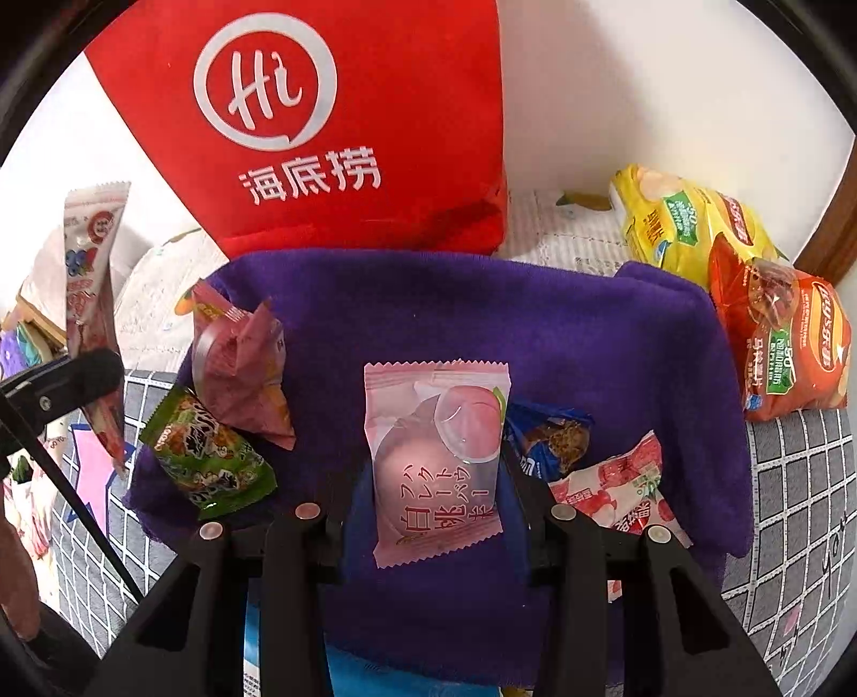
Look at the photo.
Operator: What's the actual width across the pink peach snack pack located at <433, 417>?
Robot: 1.6 inches
